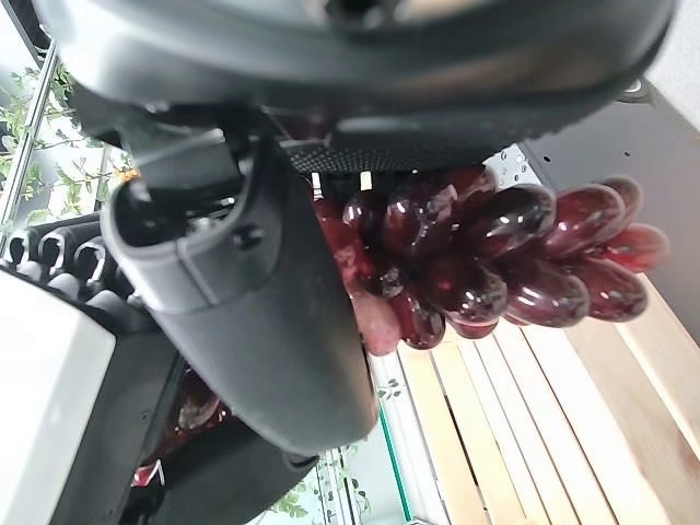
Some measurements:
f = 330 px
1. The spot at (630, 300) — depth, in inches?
approx. 3.9 in
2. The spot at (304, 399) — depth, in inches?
approx. 2.9 in
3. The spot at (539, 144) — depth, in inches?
approx. 18.8 in
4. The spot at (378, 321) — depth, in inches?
approx. 3.9 in
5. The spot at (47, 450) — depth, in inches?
approx. 3.4 in
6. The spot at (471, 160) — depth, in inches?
approx. 3.2 in
